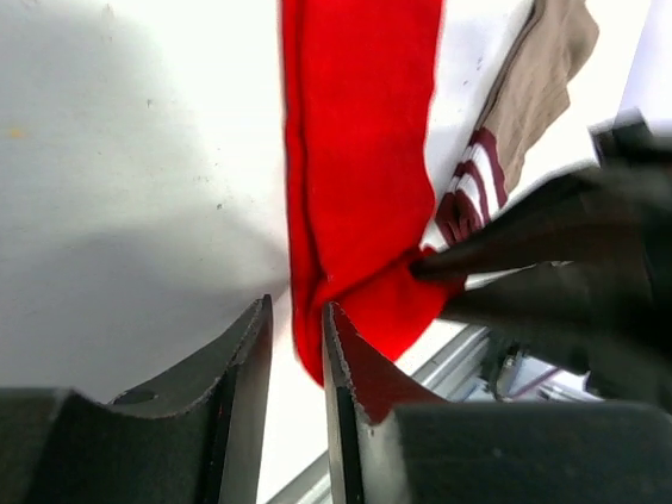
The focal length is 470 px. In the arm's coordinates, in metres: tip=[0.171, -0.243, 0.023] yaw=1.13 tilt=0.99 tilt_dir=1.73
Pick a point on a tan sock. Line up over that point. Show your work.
Tan sock: at (557, 39)
Spot straight below the gripper: (262, 295)
Offset right in the image ≈ 0.257 m
Offset up in the image ≈ 0.089 m
Image right, in the arm's axes = (cos(yaw), sin(yaw)) = (cos(1.13), sin(1.13)) = (0.427, 0.904)
Image up, in the arm's axes = (-sin(yaw), cos(yaw)) = (-0.904, 0.427)
Move = offset right × image right + offset up × image up = 0.257 × (0.427, 0.904) + 0.089 × (-0.904, 0.427) = (0.029, 0.270) m
Goal = tip + move = (0.171, -0.243) + (0.029, 0.270) = (0.200, 0.027) m
Length of the move = √(0.029² + 0.270²) = 0.272 m
Lined up already (within 0.02 m)? 0.272 ≥ 0.02, so no
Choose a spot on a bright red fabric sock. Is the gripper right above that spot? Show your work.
Bright red fabric sock: at (360, 24)
Spot straight below the gripper: (262, 295)
Offset right in the image ≈ 0.040 m
Offset up in the image ≈ 0.085 m
Image right, in the arm's axes = (cos(yaw), sin(yaw)) = (cos(1.13), sin(1.13)) = (0.427, 0.904)
Image up, in the arm's axes = (-sin(yaw), cos(yaw)) = (-0.904, 0.427)
Move = offset right × image right + offset up × image up = 0.040 × (0.427, 0.904) + 0.085 × (-0.904, 0.427) = (-0.060, 0.072) m
Goal = tip + move = (0.171, -0.243) + (-0.060, 0.072) = (0.111, -0.171) m
Length of the move = √((-0.060)² + 0.072²) = 0.094 m
Lined up (within 0.02 m)? 0.094 ≥ 0.02, so no
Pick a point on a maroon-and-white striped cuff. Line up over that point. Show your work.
Maroon-and-white striped cuff: at (474, 194)
Spot straight below the gripper: (262, 295)
Offset right in the image ≈ 0.151 m
Offset up in the image ≈ 0.007 m
Image right, in the arm's axes = (cos(yaw), sin(yaw)) = (cos(1.13), sin(1.13)) = (0.427, 0.904)
Image up, in the arm's axes = (-sin(yaw), cos(yaw)) = (-0.904, 0.427)
Move = offset right × image right + offset up × image up = 0.151 × (0.427, 0.904) + 0.007 × (-0.904, 0.427) = (0.058, 0.139) m
Goal = tip + move = (0.171, -0.243) + (0.058, 0.139) = (0.229, -0.104) m
Length of the move = √(0.058² + 0.139²) = 0.151 m
Lined up already (within 0.02 m)? 0.151 ≥ 0.02, so no
